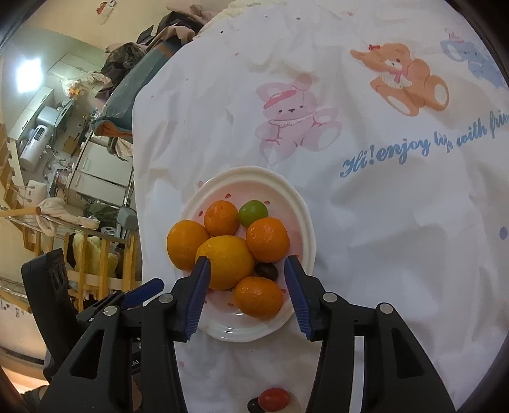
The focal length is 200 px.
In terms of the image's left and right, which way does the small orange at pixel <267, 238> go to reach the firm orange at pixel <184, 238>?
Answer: left
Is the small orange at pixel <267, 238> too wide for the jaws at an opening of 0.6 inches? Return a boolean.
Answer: true
